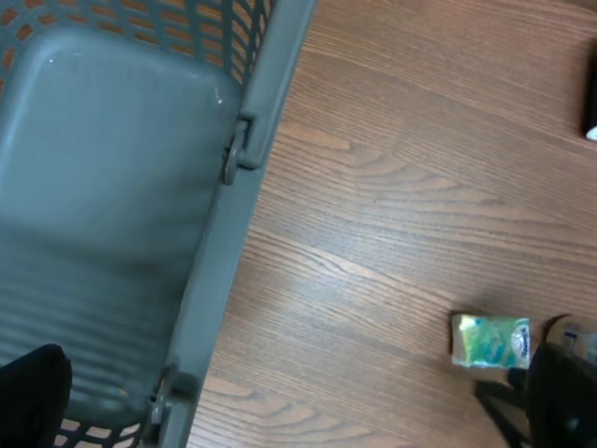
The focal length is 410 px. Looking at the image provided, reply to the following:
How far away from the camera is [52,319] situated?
38.3 centimetres

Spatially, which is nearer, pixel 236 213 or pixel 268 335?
pixel 236 213

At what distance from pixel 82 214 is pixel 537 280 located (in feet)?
1.608

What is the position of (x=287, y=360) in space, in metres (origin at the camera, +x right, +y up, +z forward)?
(-0.011, -0.143, 0.424)

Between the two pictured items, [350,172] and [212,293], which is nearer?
[212,293]

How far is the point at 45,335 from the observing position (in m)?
0.381

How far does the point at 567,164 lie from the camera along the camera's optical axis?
47.0 cm

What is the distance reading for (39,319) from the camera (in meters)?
0.382

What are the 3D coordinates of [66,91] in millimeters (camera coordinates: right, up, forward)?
(-235, 134, 399)

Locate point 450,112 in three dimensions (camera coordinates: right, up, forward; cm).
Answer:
(17.1, 12.5, 46.0)

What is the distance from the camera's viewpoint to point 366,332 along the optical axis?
434 mm

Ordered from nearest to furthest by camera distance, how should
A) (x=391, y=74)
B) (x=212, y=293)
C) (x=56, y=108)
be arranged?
1. (x=212, y=293)
2. (x=56, y=108)
3. (x=391, y=74)

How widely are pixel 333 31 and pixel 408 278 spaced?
0.935 ft

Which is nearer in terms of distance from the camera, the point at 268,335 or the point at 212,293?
the point at 212,293

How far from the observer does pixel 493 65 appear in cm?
46.9

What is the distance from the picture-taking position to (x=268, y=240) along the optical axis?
0.430 meters

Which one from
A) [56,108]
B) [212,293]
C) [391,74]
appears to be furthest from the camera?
[391,74]

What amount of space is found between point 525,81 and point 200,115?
370 mm

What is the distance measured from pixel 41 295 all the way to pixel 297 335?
25.8cm

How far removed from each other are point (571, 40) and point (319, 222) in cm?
36.8

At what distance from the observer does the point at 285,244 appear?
0.431 m

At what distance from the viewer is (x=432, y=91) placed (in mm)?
460

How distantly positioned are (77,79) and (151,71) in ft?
0.244
